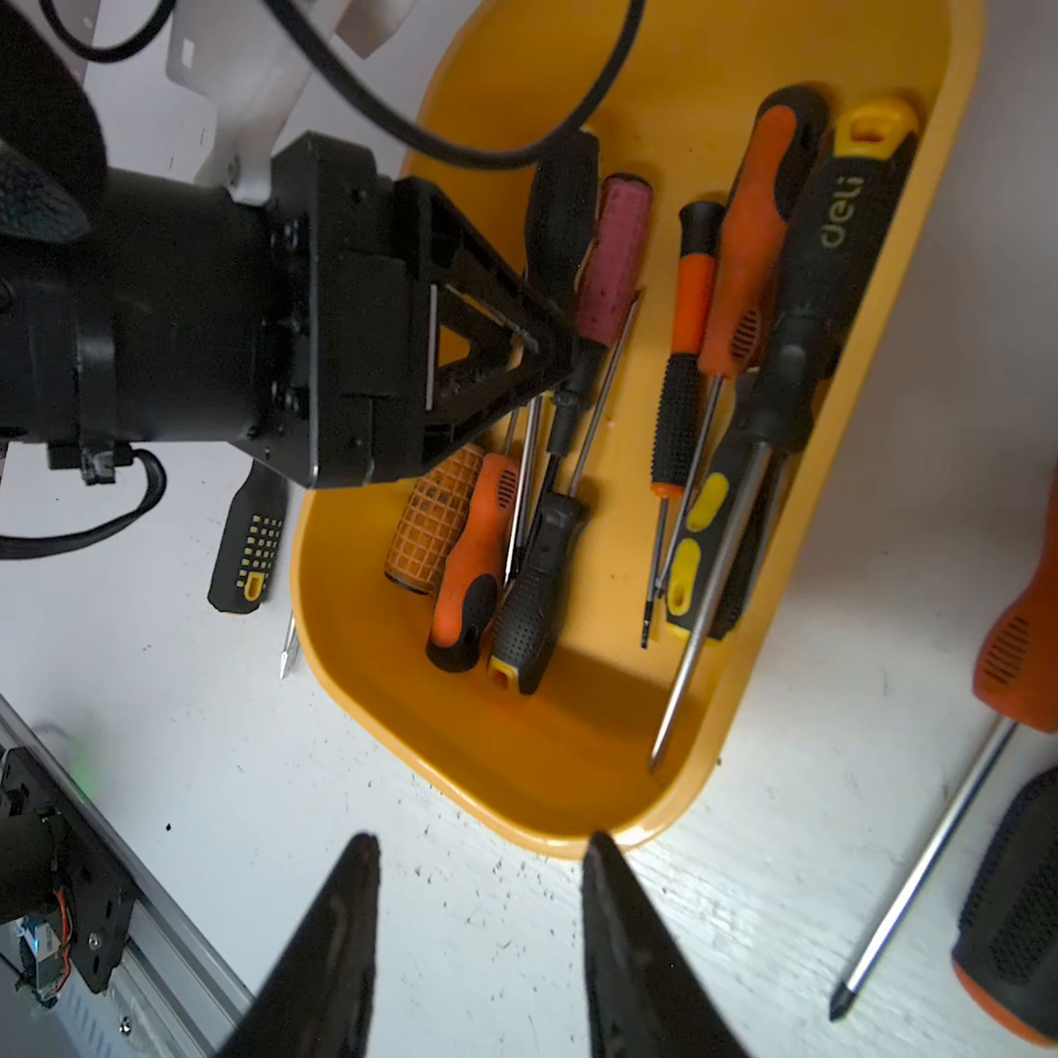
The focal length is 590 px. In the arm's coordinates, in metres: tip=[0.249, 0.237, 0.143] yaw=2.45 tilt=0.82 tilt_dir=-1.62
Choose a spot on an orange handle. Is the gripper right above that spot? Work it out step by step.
Orange handle: at (788, 130)
Spot straight below the gripper: (680, 740)
Error right in the image ~ 0.049 m
Error up in the image ~ 0.178 m
Image right, in the arm's axes = (cos(yaw), sin(yaw)) = (cos(2.45), sin(2.45)) = (-0.770, 0.638)
Image up, in the arm's axes = (-sin(yaw), cos(yaw)) = (-0.638, -0.770)
Move = error right * image right + error up * image up = 0.049 * (-0.770, 0.638) + 0.178 * (-0.638, -0.770) = (-0.151, -0.106) m
New position = tip + move = (0.249, 0.237) + (-0.151, -0.106) = (0.098, 0.131) m
Distance to move = sqrt((-0.151)**2 + (-0.106)**2) = 0.184 m
Lined up (within 0.02 m)? 0.184 >= 0.02, so no
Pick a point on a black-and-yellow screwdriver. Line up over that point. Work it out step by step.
Black-and-yellow screwdriver: at (847, 204)
Spot straight below the gripper: (680, 740)
Error right in the image ~ 0.061 m
Error up in the image ~ 0.136 m
Image right, in the arm's axes = (cos(yaw), sin(yaw)) = (cos(2.45), sin(2.45)) = (-0.770, 0.638)
Image up, in the arm's axes = (-sin(yaw), cos(yaw)) = (-0.638, -0.770)
Move = error right * image right + error up * image up = 0.061 * (-0.770, 0.638) + 0.136 * (-0.638, -0.770) = (-0.134, -0.066) m
New position = tip + move = (0.249, 0.237) + (-0.134, -0.066) = (0.115, 0.171) m
Distance to move = sqrt((-0.134)**2 + (-0.066)**2) = 0.149 m
Lined up to begin with (within 0.02 m)? 0.149 >= 0.02, so no
